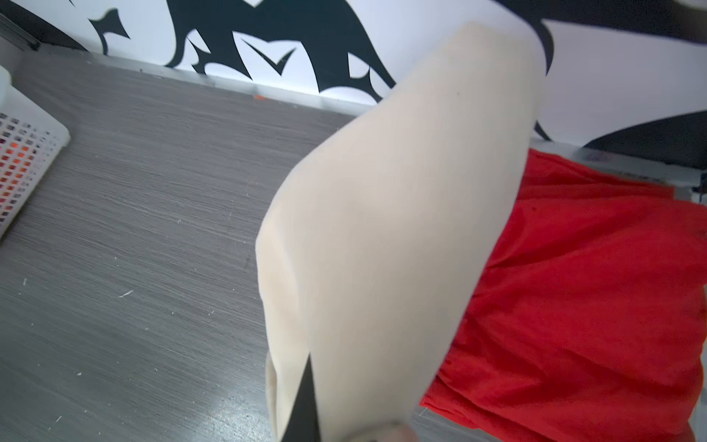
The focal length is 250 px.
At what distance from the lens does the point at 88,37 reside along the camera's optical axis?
452 mm

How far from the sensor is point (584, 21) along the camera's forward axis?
215 millimetres

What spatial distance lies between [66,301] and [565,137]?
0.744 meters

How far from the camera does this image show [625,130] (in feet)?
0.958

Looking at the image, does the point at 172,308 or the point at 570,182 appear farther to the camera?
the point at 172,308

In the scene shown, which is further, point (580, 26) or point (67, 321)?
point (67, 321)

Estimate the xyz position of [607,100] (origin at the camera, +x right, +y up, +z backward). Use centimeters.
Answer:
(29.0, 12.4, -26.7)

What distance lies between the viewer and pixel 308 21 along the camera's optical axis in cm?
29.5

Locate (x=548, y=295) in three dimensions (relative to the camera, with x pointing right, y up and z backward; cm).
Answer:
(22.2, -7.2, -26.0)

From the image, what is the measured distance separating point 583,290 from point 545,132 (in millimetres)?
195

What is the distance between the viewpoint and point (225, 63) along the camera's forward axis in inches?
15.96

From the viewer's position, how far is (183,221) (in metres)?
0.375

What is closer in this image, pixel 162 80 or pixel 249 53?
pixel 249 53

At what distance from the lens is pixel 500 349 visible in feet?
0.841

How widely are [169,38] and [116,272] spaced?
13.83 inches

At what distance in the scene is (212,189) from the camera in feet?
1.245

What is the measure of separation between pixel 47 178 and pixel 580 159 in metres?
0.825

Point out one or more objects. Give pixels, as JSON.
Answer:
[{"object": "beige shorts", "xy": [382, 229]}]
